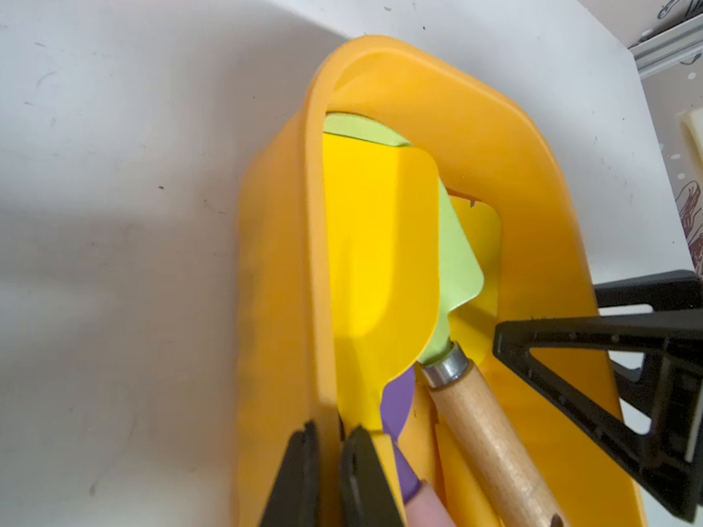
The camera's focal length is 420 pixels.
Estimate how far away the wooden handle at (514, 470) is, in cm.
15.8
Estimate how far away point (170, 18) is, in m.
0.169
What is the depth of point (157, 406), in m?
0.131
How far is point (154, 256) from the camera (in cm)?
14.2
